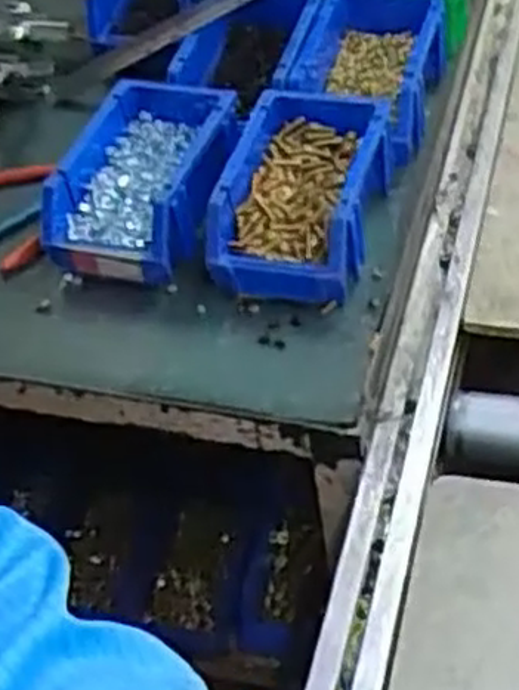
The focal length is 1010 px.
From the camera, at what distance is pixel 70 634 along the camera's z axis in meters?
0.32

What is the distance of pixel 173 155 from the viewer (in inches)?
31.43

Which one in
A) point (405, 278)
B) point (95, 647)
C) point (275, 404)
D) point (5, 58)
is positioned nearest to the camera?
point (95, 647)

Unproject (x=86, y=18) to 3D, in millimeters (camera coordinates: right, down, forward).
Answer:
(-164, -311, 968)

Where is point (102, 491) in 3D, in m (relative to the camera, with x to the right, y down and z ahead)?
(-0.161, 0.151, 1.066)

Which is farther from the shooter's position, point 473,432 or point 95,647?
point 473,432

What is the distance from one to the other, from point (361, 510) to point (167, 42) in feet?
1.51

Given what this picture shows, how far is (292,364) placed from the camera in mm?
685

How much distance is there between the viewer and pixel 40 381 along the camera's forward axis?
706mm

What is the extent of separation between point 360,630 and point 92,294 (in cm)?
33.0

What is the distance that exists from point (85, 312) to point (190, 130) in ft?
0.55

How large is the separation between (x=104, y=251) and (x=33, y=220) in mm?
120

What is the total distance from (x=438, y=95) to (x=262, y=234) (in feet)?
0.81

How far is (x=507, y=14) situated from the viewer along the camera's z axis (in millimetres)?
963

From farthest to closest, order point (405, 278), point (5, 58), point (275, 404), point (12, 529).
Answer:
point (5, 58) > point (405, 278) > point (275, 404) > point (12, 529)

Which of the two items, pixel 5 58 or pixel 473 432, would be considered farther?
pixel 5 58

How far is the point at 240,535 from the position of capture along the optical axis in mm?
1043

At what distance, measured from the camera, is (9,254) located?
2.590 feet

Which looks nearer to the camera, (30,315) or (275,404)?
(275,404)

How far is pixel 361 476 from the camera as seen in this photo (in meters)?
0.66

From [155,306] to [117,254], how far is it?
49 mm

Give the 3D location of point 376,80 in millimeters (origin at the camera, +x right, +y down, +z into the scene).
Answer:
(98, -222, 837)

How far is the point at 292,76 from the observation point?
2.621ft
